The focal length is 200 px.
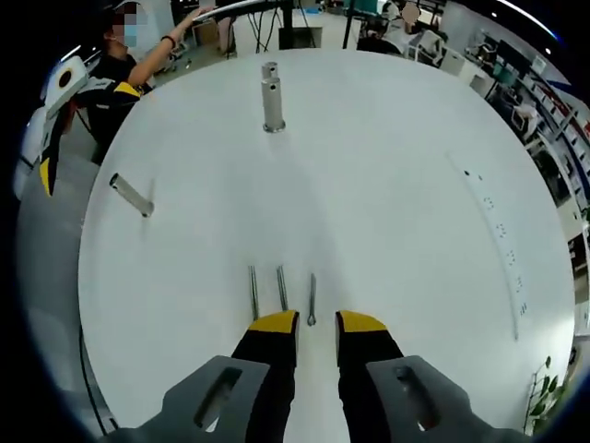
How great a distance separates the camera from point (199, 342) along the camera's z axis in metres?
0.117

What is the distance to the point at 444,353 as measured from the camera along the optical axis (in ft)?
0.375

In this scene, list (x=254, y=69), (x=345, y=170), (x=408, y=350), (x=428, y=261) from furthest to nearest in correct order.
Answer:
(x=254, y=69) → (x=345, y=170) → (x=428, y=261) → (x=408, y=350)

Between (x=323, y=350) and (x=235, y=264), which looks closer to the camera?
(x=323, y=350)

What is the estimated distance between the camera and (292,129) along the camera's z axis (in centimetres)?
20.7

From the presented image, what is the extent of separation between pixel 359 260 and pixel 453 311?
10.9cm

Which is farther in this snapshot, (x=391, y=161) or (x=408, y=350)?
(x=391, y=161)

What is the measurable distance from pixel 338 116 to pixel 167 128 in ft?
0.840

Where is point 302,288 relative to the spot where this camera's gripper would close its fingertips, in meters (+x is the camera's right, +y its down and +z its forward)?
(-0.007, -0.015, 0.014)

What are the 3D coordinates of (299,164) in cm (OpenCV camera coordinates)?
(-0.8, -6.0, 18.5)

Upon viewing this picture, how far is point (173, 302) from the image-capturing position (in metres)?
0.128

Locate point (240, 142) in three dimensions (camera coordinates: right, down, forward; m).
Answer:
(-0.075, -0.094, 0.198)

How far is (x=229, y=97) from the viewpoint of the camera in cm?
24.3

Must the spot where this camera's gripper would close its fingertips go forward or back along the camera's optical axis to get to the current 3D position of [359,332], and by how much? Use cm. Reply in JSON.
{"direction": "back", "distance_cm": 4.6}

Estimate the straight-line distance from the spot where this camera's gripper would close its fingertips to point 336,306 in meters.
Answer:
0.020

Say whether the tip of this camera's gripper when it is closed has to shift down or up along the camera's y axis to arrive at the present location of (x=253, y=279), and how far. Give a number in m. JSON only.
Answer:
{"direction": "up", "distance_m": 0.021}

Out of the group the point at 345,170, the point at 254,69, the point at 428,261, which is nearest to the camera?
the point at 428,261

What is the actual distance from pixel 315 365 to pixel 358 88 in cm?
37.3

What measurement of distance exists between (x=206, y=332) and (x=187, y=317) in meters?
0.020

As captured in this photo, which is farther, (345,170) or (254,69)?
(254,69)

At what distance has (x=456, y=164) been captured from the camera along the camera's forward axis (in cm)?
20.3

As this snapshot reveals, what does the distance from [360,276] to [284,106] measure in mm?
228

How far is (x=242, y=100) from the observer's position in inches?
9.35

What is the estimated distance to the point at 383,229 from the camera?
0.161 m

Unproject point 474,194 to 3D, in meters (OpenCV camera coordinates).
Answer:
(0.220, -0.041, 0.185)

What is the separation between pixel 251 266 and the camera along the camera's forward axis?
0.475ft
